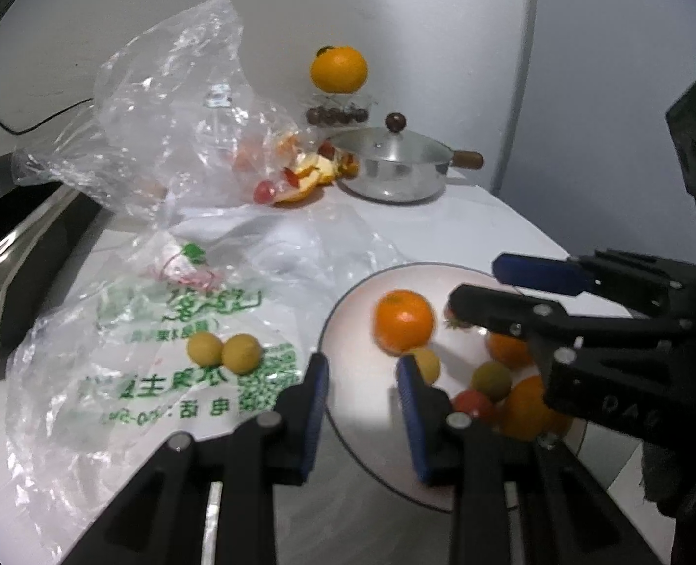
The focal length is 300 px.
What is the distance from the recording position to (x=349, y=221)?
0.762ft

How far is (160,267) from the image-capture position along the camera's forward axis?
0.708 feet

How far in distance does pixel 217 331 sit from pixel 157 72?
25.9cm

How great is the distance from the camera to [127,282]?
0.207 metres

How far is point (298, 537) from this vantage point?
109mm

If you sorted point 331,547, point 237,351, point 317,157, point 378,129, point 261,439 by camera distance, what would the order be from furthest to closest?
point 317,157, point 378,129, point 237,351, point 331,547, point 261,439

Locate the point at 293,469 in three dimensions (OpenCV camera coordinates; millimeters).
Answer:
(-14, 47, 65)

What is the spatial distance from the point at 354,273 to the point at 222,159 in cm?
18.7

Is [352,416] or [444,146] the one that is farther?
[444,146]

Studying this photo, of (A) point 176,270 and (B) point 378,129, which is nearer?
(A) point 176,270

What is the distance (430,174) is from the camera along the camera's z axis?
0.343m

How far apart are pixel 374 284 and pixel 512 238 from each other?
233mm

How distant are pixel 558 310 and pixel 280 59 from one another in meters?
0.604

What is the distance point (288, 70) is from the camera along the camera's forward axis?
0.468 meters

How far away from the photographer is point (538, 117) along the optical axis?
1.406 ft

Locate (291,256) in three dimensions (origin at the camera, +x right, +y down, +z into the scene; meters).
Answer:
(-0.046, -0.021, 0.244)

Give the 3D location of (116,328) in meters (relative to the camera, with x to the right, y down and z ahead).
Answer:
(-0.193, 0.036, 0.192)

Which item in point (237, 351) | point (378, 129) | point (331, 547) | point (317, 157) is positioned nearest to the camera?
point (331, 547)

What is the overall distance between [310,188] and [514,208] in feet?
1.507

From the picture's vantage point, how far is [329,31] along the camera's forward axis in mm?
437

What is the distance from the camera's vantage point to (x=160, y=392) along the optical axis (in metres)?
0.164

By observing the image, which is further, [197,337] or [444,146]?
[444,146]
